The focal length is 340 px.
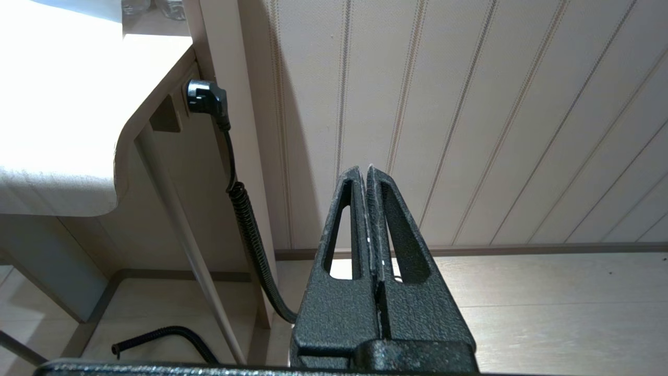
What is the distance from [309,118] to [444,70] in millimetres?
288

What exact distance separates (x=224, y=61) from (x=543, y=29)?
557 mm

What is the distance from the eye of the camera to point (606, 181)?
0.897 meters

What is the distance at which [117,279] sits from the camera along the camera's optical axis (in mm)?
1043

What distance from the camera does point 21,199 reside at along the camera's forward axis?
0.263m

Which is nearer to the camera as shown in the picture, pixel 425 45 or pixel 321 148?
pixel 425 45

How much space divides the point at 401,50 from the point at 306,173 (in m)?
0.364

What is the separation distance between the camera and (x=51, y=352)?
88.8 centimetres

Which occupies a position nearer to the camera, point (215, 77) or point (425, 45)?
point (215, 77)

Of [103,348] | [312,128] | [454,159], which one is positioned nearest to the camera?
[312,128]

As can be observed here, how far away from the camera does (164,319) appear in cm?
96.8

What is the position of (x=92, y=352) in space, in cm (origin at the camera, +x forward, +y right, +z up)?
(90.1, -66.4, -44.9)

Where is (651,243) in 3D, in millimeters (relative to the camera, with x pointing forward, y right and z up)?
(1117, 1056, -187)

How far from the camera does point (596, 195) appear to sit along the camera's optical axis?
940 millimetres

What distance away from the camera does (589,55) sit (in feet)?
2.097

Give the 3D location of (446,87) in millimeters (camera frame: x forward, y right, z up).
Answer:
(678, 224, 202)

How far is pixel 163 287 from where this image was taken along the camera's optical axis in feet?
3.408

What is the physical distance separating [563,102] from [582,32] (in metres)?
0.150

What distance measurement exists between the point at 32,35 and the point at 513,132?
0.841m

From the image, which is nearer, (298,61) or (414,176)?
(298,61)

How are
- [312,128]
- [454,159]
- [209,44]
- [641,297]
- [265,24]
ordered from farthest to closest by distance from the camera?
[641,297] > [454,159] > [312,128] > [265,24] > [209,44]

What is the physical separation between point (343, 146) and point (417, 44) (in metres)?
0.271

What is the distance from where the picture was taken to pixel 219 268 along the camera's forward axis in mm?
1020
